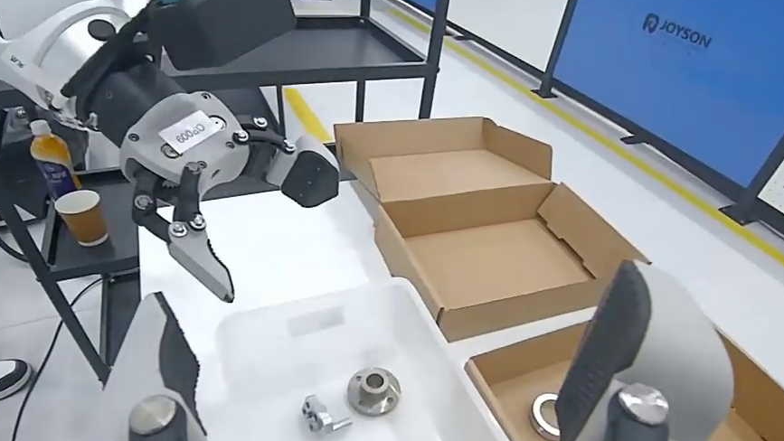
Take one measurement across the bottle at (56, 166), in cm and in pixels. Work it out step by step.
Physical size ~ 14.4 cm
Edges: (36, 120), (68, 193)
Size in the image = sqrt((68 - 36)**2 + (193 - 120)**2) = 80 px
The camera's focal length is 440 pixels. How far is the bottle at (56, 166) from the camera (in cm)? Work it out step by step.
Depth = focal length * physical size / size in the image = 440 * 14.4 / 80 = 79.2 cm
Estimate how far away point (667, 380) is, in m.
0.080
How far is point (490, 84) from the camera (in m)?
2.534
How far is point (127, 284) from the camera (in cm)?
109.7
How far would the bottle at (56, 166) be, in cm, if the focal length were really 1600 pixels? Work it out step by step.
Depth = focal length * physical size / size in the image = 1600 * 14.4 / 80 = 288.0 cm
